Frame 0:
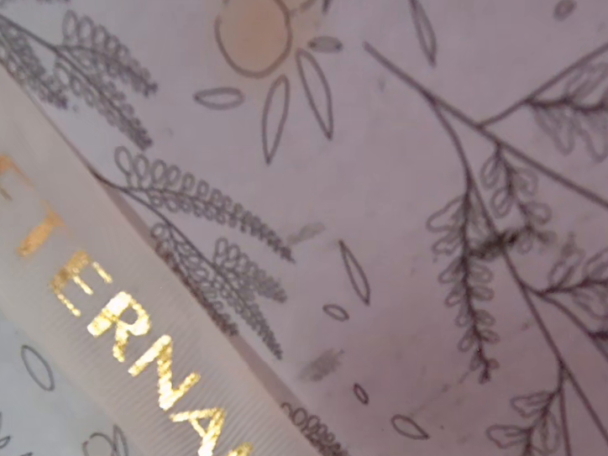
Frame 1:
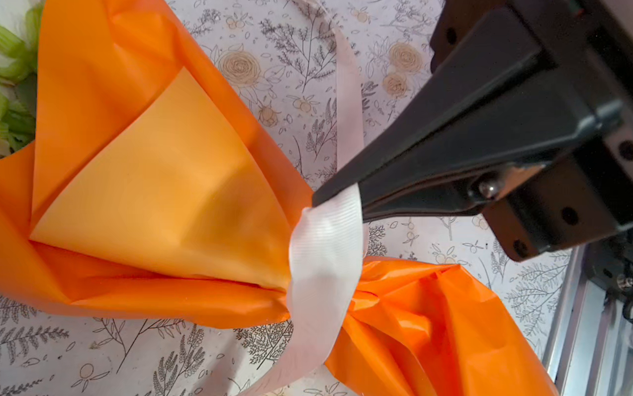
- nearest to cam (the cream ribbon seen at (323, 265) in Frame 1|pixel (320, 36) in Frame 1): the cream ribbon seen at (323, 265) in Frame 1
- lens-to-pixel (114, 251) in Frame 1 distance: 16.5 centimetres
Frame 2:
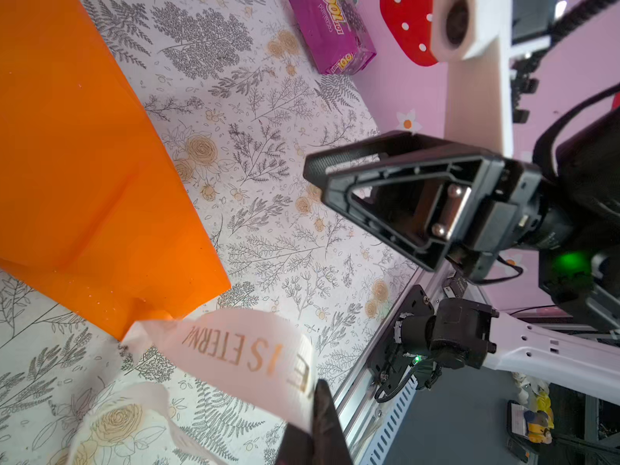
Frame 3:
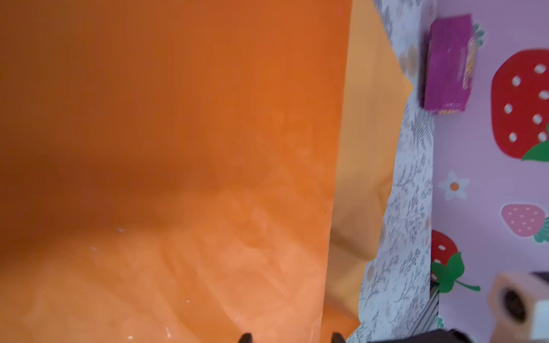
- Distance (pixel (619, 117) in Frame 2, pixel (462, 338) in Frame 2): 28.2 centimetres
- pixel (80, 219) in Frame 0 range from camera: 9.1 centimetres
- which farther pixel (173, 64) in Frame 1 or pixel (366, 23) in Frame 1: pixel (366, 23) in Frame 1
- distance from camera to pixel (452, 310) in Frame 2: 36.4 centimetres
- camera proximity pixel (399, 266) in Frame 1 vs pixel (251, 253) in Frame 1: pixel (251, 253) in Frame 1
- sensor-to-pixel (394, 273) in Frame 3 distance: 40.8 centimetres
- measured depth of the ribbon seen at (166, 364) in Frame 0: 9.0 centimetres
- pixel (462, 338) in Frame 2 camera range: 33.4 centimetres
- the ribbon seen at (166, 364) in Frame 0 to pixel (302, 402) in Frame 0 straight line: 2.3 centimetres
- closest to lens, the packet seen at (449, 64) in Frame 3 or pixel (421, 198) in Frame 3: the packet seen at (449, 64) in Frame 3
